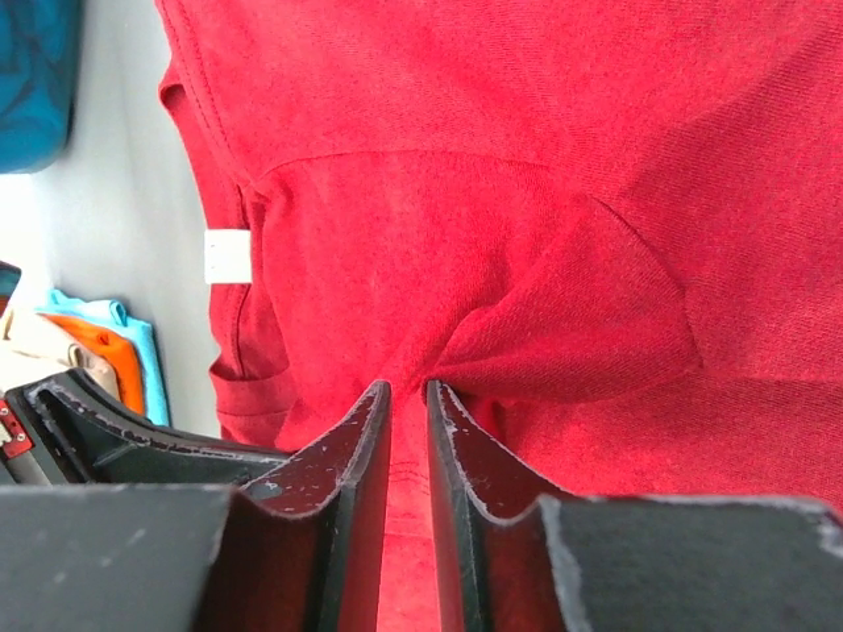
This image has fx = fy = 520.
[request] Which way is the red cloth at pixel 563,210 from the gripper, left or right?
[reply] right
[request] How far away does the red cloth at pixel 563,210 sit from the point where this was shot (metres)? Digits only.
[reply] 0.147
